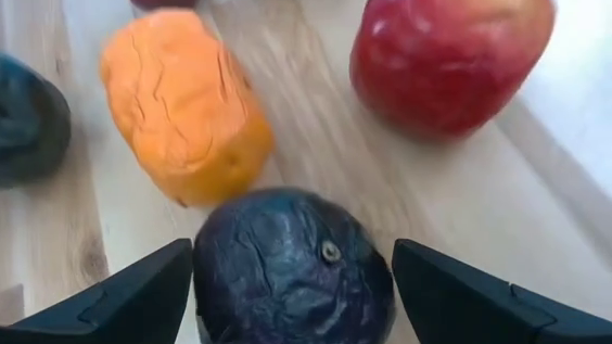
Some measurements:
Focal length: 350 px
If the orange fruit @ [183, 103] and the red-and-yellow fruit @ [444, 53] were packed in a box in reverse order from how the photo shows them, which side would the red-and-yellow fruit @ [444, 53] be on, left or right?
Left
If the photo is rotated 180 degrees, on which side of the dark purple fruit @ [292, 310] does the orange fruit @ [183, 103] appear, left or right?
Right
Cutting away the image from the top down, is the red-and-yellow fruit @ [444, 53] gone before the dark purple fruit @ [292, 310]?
Yes
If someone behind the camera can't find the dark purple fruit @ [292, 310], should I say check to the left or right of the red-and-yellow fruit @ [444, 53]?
Left
